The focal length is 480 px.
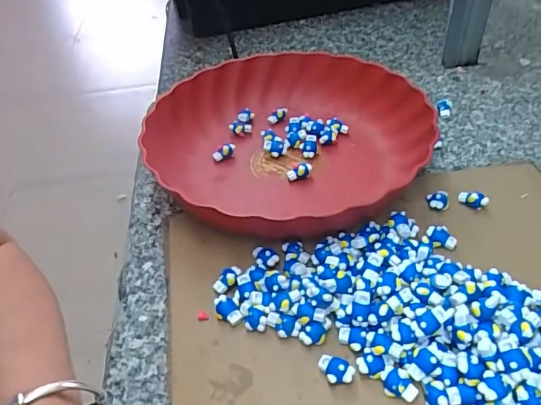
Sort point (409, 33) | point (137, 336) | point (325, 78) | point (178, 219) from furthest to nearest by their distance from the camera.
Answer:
1. point (409, 33)
2. point (325, 78)
3. point (178, 219)
4. point (137, 336)

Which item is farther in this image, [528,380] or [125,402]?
[125,402]

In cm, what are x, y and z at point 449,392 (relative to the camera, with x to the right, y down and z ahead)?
(10.2, 10.8, 27.1)

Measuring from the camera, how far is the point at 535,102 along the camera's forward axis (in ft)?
1.624

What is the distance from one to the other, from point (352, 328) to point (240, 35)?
1.690 feet

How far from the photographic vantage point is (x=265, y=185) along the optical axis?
16.91 inches

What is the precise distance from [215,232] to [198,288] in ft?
0.170

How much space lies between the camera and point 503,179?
41.0 cm

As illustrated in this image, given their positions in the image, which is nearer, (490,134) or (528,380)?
(528,380)

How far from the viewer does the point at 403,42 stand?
650 millimetres

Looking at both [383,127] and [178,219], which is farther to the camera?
[383,127]

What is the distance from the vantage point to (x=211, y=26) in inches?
29.70

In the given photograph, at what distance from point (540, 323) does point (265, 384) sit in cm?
16.5

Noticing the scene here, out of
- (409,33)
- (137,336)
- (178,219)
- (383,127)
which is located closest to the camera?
(137,336)

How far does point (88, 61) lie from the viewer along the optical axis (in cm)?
269.3

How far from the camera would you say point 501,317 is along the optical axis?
283mm

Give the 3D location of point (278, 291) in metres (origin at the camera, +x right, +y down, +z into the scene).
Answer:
(0.005, 0.059, 0.317)

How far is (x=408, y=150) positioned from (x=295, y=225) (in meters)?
0.158

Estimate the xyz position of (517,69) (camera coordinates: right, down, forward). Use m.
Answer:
(0.283, -0.153, 0.546)

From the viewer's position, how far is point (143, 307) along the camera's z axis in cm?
33.9

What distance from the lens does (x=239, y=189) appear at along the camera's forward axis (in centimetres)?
43.1

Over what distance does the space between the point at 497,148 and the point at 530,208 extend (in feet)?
0.274
